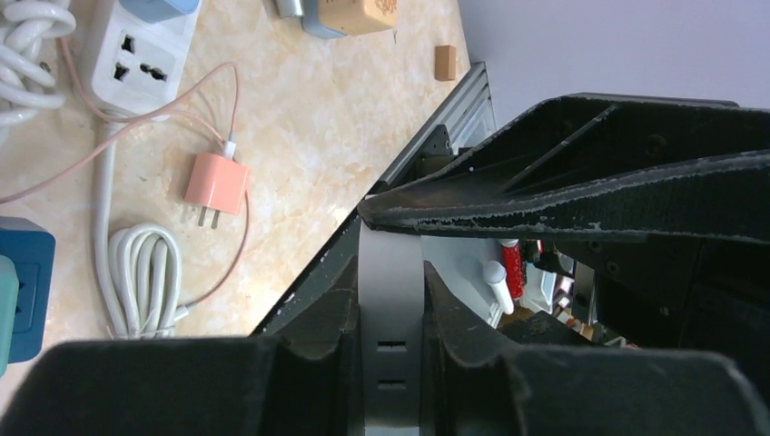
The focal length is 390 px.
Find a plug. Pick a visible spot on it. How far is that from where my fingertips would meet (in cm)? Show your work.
Where the fingertips would meet: at (391, 269), depth: about 14.9 cm
Plug: at (220, 174), depth: about 31.2 cm
Ahead = object depth - fingertip depth = 31.2 - 14.9 = 16.3 cm
Right of the fingertips: about -13.6 cm
Down from the fingertips: about -5.4 cm
Total distance = sqrt(ahead^2 + right^2 + down^2) = sqrt(16.3^2 + (-13.6)^2 + (-5.4)^2) = 21.9 cm
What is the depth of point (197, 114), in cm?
32.0
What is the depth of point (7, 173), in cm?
23.0
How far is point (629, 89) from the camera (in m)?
0.68
